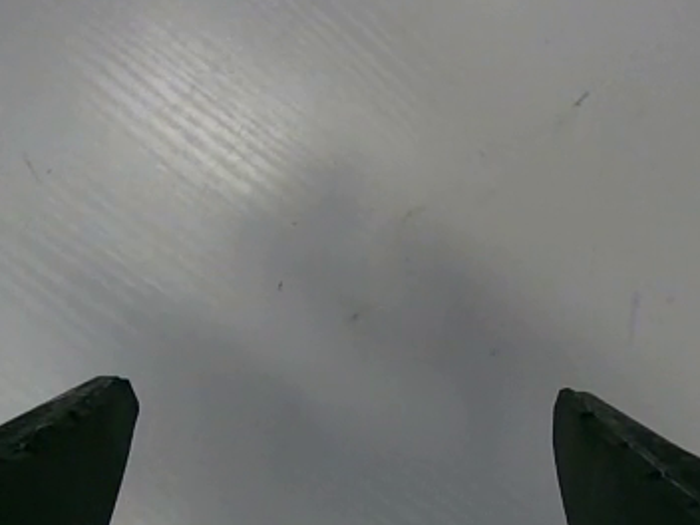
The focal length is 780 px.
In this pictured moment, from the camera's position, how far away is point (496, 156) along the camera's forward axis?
0.879ft

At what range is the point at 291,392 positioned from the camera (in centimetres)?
26.9

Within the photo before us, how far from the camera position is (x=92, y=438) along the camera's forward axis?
0.131 metres

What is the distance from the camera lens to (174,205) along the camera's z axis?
0.858 ft

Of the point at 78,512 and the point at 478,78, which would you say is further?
the point at 478,78

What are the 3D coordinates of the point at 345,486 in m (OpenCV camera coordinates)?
(-0.002, 0.079, 0.272)

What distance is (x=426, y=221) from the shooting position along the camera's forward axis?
268 millimetres

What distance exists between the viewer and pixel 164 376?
265 mm

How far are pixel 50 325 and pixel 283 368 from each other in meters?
0.079

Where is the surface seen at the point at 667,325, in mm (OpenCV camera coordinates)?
(114, 23, 276)

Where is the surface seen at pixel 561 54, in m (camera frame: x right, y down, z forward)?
(0.072, -0.070, 0.267)

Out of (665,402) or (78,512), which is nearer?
(78,512)

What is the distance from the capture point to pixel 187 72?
0.259 m

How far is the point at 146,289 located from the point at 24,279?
1.55 inches

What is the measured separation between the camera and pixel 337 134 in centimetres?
26.4

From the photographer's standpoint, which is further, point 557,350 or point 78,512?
point 557,350

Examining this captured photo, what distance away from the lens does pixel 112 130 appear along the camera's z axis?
0.258 metres

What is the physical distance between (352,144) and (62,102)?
95mm

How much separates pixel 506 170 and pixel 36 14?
16.0 centimetres

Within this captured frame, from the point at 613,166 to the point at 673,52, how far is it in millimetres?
43

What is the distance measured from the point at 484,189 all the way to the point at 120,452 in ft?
0.535
